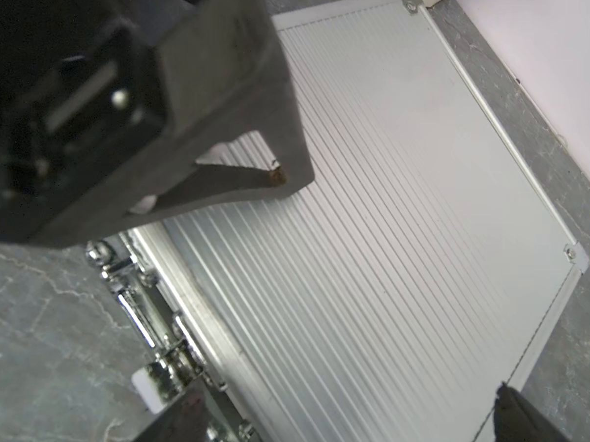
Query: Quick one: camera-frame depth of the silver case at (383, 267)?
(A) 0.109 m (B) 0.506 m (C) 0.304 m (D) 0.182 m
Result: (D) 0.182 m
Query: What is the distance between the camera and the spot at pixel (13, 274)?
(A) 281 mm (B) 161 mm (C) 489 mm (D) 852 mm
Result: (B) 161 mm
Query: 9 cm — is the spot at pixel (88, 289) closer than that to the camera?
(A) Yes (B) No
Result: (B) No
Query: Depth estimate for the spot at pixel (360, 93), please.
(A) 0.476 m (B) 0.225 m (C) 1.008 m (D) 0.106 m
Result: (B) 0.225 m
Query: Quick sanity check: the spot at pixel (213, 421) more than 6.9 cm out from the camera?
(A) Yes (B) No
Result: (A) Yes
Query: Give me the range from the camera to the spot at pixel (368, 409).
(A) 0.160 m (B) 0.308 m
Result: (A) 0.160 m
